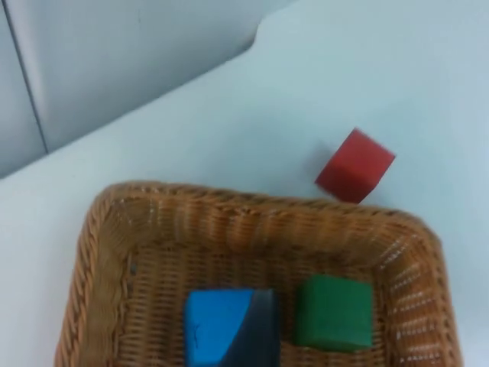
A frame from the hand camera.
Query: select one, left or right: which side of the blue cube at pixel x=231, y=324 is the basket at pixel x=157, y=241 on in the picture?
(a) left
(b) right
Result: (a) left
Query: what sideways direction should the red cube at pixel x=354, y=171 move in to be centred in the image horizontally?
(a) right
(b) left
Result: (b) left
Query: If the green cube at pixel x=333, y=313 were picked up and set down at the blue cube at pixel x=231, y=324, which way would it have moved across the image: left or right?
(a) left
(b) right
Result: (a) left
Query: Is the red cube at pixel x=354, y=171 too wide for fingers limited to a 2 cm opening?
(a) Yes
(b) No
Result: (a) Yes
